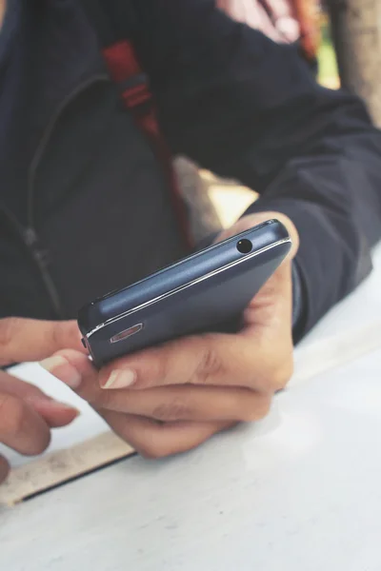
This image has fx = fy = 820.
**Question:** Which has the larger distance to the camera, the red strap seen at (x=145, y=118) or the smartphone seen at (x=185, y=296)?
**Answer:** the red strap

